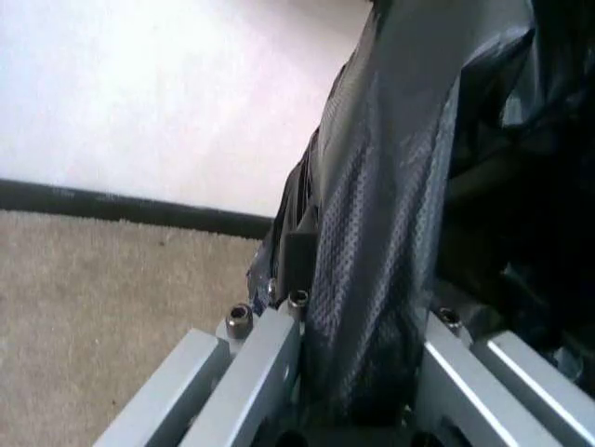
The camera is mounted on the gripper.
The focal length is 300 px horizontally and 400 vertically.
what is distance of point (450,362) to the camera
In centimetres, please. -> ~7.0 cm
How far off is point (200,345) from whoever took this picture? In centimetres, please. -> ~7.7 cm
Need depth of point (348,27) from the camera. In centimetres, please. -> ~38.7 cm
From this vantage point, how far off is point (386,107)? In centimetres, please. -> ~7.7 cm
